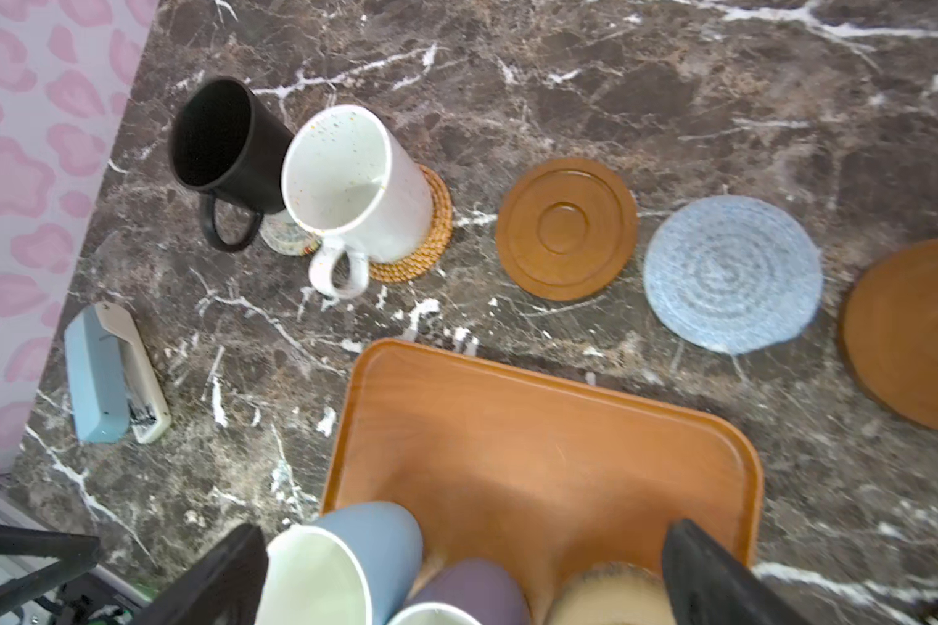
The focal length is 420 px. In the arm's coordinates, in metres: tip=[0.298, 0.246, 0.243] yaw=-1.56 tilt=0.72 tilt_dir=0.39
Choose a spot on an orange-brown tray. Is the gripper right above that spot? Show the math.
Orange-brown tray: pixel (544, 473)
Where the gripper would land: (558, 444)
Error right in the picture ≈ -0.011 m
Error up in the picture ≈ -0.021 m
Picture right, in the arm's axes = (cos(yaw), sin(yaw)) = (cos(-1.56), sin(-1.56)) = (0.011, -1.000)
Picture up, in the arm's axes = (-sin(yaw), cos(yaw)) = (1.000, 0.011)
Move = error right * picture right + error up * picture up = -0.011 * (0.011, -1.000) + (-0.021) * (1.000, 0.011) = (-0.021, 0.011) m
Goal = tip + move = (0.298, 0.246) + (-0.021, 0.011) = (0.277, 0.257) m
Distance to move = sqrt((-0.021)^2 + 0.011^2) = 0.024 m
Lined up (within 0.02 m)? 0.024 >= 0.02, so no
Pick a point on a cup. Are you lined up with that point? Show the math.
Cup: pixel (355, 186)
Where the gripper would land: (558, 444)
Error right in the picture ≈ -0.166 m
Error up in the picture ≈ 0.203 m
Picture right, in the arm's axes = (cos(yaw), sin(yaw)) = (cos(-1.56), sin(-1.56)) = (0.011, -1.000)
Picture up, in the arm's axes = (-sin(yaw), cos(yaw)) = (1.000, 0.011)
Move = error right * picture right + error up * picture up = -0.166 * (0.011, -1.000) + 0.203 * (1.000, 0.011) = (0.201, 0.168) m
Goal = tip + move = (0.298, 0.246) + (0.201, 0.168) = (0.499, 0.414) m
Distance to move = sqrt(0.201^2 + 0.168^2) = 0.262 m
Lined up (within 0.02 m)? 0.262 >= 0.02, so no
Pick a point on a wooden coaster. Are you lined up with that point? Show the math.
Wooden coaster: pixel (417, 263)
Where the gripper would land: (558, 444)
Error right in the picture ≈ -0.117 m
Error up in the picture ≈ 0.139 m
Picture right, in the arm's axes = (cos(yaw), sin(yaw)) = (cos(-1.56), sin(-1.56)) = (0.011, -1.000)
Picture up, in the arm's axes = (-sin(yaw), cos(yaw)) = (1.000, 0.011)
Move = error right * picture right + error up * picture up = -0.117 * (0.011, -1.000) + 0.139 * (1.000, 0.011) = (0.138, 0.119) m
Goal = tip + move = (0.298, 0.246) + (0.138, 0.119) = (0.436, 0.365) m
Distance to move = sqrt(0.138^2 + 0.119^2) = 0.182 m
Lined up (within 0.02 m)? 0.182 >= 0.02, so no
